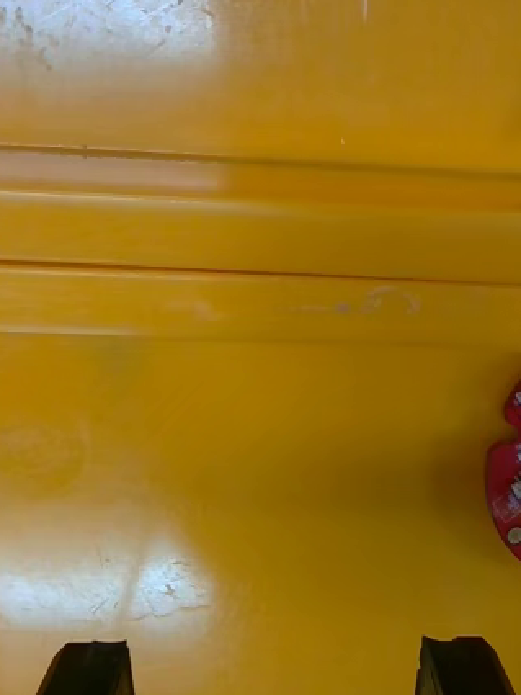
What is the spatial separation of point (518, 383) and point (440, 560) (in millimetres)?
74

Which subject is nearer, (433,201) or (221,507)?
(433,201)

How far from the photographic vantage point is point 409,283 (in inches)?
5.40

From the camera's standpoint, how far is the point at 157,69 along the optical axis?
183 millimetres

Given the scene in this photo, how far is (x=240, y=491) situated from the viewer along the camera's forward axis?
0.23 m

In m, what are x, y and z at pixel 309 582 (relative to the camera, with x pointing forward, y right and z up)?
(0.237, 0.018, -0.088)

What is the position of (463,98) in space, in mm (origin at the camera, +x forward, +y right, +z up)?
(185, 59, 72)

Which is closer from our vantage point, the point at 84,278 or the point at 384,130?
the point at 84,278

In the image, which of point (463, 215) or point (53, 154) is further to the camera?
point (53, 154)

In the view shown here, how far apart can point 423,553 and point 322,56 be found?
17.2 centimetres

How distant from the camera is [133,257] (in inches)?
5.37

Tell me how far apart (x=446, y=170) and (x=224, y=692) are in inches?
8.38

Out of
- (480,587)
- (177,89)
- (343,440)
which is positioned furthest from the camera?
(480,587)

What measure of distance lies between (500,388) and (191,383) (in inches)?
4.06

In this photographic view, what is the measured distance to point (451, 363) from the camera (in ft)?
0.69

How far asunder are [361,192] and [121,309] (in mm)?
72

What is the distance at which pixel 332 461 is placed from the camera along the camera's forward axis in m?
0.22

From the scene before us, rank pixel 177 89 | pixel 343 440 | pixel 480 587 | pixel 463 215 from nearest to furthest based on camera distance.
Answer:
pixel 463 215 → pixel 177 89 → pixel 343 440 → pixel 480 587

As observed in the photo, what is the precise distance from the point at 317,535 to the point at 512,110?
154 mm

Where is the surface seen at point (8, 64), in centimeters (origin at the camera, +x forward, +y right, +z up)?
(18.2, -7.1, 7.9)

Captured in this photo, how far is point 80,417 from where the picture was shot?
0.22 m

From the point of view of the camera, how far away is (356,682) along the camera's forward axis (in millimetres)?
253

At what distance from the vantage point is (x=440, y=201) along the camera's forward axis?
14.9 centimetres
